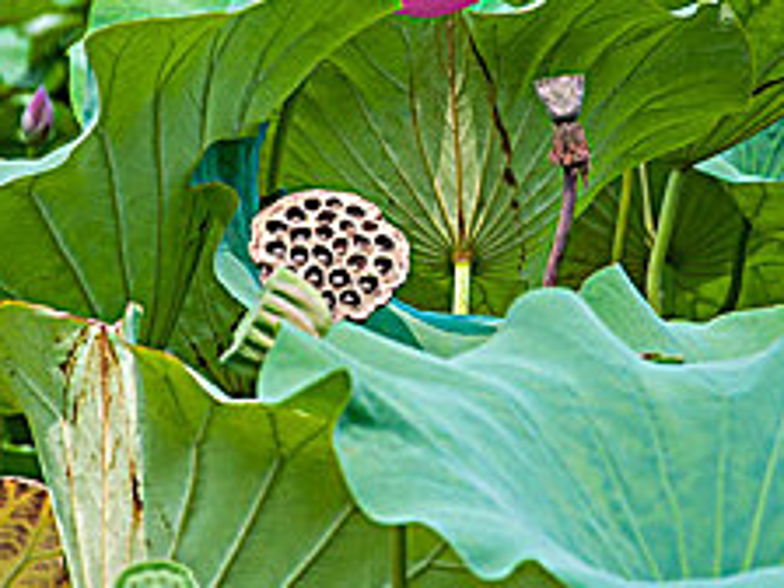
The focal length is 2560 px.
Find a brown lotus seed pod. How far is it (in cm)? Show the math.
Position in the image: (334, 250)
Endpoints: (257, 215), (404, 278)
Span in pixels = √((404 − 257)² + (278 − 215)²) = 160 px
True span ≈ 9.6 cm
Distance = focal length × true span ÷ span in pixels = 2560 × 9.6 ÷ 160 = 153.6 cm
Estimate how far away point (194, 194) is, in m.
1.747
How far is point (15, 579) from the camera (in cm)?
183.4
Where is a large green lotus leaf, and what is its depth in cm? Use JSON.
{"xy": [698, 474], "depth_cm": 147.6}
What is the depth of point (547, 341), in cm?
151.5
